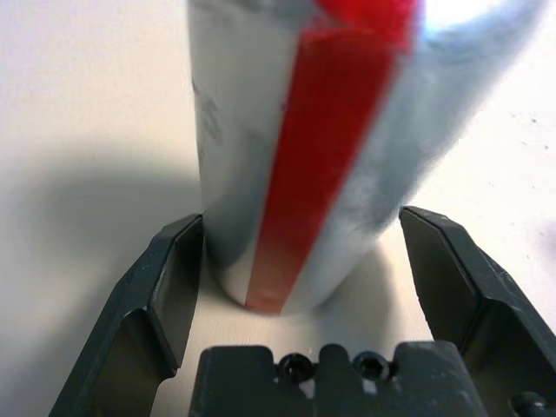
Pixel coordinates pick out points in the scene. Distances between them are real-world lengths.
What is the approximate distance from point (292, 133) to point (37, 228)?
0.355ft

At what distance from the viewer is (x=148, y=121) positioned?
0.508 ft

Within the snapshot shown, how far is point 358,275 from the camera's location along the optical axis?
13.0 centimetres

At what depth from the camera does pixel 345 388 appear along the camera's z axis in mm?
58

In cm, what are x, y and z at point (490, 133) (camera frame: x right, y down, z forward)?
(11.5, -4.2, 18.7)

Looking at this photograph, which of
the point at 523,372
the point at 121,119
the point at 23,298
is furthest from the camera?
the point at 121,119

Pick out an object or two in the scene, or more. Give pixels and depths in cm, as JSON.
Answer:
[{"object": "bottle", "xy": [304, 148], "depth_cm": 6.3}]

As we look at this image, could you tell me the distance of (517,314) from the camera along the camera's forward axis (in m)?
0.072

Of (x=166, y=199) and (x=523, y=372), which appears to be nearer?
(x=523, y=372)

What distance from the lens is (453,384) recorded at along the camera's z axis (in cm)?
5.9

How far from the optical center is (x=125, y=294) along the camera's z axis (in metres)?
0.080

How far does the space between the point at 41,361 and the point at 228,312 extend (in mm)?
56

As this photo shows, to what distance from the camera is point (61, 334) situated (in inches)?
4.06

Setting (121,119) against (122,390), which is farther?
(121,119)

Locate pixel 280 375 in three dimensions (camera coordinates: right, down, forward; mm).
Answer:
(0, 30, 62)

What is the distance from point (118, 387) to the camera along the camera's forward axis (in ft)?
0.229
